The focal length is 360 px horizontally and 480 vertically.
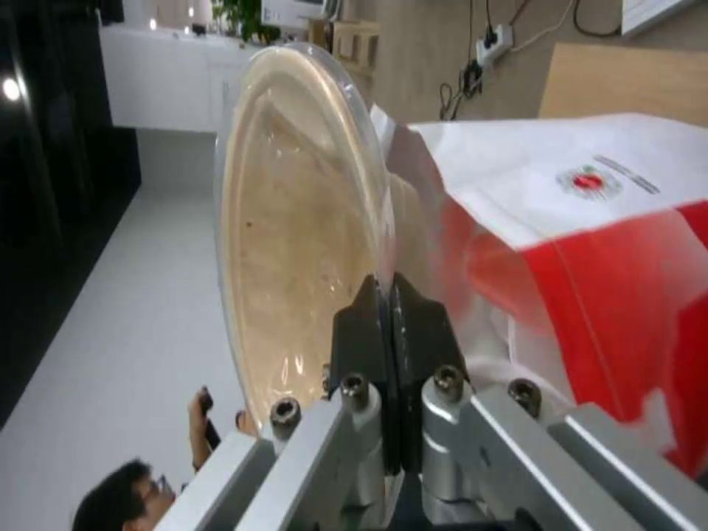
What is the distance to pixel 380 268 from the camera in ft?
0.46

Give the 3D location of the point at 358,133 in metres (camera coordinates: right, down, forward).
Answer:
(0.001, -0.040, 0.146)

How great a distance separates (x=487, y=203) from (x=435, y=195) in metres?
0.05

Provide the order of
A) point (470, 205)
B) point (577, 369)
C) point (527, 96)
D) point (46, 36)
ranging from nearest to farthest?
point (577, 369) → point (470, 205) → point (527, 96) → point (46, 36)

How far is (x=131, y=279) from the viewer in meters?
4.20

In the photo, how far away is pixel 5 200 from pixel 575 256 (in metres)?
4.90

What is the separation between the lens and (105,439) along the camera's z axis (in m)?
2.85

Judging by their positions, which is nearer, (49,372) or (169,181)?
(49,372)

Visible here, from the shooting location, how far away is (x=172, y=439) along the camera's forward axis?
294.2cm

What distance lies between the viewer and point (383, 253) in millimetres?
141

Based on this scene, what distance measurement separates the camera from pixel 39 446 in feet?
8.95

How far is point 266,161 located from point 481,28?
208.2 centimetres

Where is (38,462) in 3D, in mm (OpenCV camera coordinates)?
(-2362, 1094, 2652)

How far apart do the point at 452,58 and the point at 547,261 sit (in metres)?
2.26

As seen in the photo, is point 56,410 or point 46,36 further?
point 46,36

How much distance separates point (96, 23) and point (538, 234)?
223.55 inches

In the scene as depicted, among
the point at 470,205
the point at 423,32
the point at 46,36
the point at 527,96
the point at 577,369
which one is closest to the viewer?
the point at 577,369

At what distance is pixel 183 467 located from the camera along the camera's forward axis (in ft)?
9.16

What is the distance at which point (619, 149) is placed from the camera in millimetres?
300

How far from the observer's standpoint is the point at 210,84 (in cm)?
491.2

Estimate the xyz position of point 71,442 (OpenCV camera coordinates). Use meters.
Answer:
(-2.227, 1.032, 2.782)

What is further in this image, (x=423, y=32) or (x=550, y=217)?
(x=423, y=32)

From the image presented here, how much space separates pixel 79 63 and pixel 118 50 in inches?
18.09
